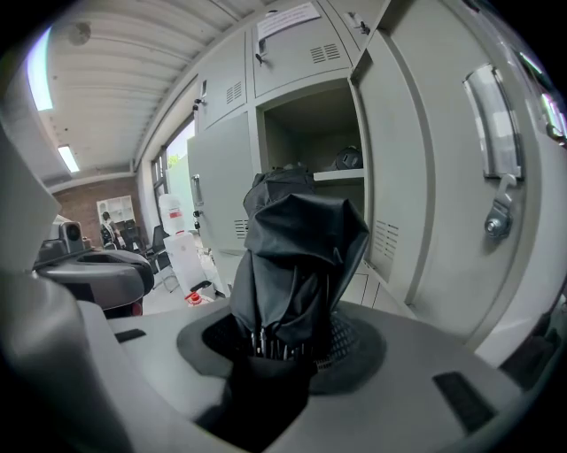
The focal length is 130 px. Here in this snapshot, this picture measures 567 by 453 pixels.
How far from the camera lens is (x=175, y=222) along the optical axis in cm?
119.2

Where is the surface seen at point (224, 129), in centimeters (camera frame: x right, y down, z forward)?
(-17.8, -29.2, 32.8)

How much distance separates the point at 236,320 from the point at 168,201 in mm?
1597

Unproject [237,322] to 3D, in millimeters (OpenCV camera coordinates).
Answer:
(-27, 56, 67)

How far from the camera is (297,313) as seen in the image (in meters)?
0.063

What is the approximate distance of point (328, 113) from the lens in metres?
0.347

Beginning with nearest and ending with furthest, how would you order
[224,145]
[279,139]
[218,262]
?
[224,145], [279,139], [218,262]

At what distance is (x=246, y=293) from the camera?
0.071m

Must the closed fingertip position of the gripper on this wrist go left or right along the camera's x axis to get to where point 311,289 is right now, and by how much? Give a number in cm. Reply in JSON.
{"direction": "right", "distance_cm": 2.2}

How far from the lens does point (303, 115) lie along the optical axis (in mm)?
353

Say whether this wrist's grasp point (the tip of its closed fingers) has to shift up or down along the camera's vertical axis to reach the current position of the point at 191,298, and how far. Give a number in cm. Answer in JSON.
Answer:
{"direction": "down", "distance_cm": 45.6}

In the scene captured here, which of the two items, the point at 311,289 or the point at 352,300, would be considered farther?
the point at 352,300

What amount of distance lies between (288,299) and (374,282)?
0.303m

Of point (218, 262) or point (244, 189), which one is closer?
point (244, 189)

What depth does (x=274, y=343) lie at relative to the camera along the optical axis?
6.1 cm

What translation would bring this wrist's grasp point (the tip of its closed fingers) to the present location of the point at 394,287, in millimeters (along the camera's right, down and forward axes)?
(176, 39, 54)

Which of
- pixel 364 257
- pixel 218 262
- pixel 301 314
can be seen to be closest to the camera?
pixel 301 314

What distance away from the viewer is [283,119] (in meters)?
0.370

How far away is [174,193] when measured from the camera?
6.361ft

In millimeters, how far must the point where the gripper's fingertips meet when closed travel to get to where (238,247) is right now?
339

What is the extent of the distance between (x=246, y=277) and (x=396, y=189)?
22.5cm

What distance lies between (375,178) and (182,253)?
168.1 centimetres

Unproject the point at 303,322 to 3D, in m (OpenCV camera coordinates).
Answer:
(0.010, 0.050, 0.062)

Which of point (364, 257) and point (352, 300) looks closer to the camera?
point (364, 257)

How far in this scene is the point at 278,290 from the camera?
0.219 feet

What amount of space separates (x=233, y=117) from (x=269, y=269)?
457 millimetres

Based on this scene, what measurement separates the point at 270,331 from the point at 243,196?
1.166 ft
